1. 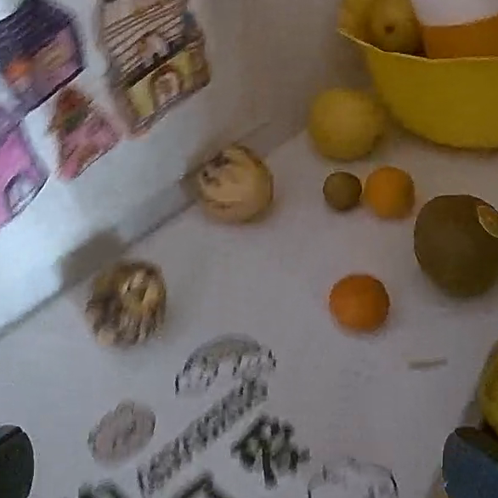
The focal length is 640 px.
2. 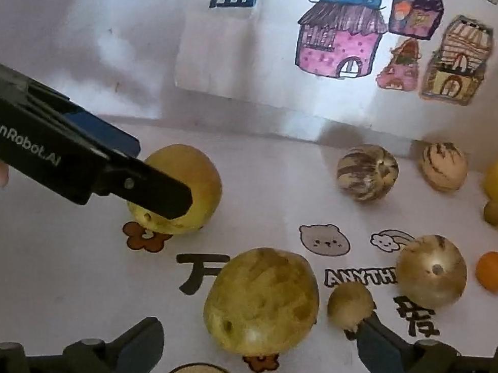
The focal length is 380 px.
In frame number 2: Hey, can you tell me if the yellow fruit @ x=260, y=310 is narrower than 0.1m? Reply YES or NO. YES
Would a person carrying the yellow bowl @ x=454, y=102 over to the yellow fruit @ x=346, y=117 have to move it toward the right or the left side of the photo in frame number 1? left
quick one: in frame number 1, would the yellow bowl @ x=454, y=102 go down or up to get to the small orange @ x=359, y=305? down
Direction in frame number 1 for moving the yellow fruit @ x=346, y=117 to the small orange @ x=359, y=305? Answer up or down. down
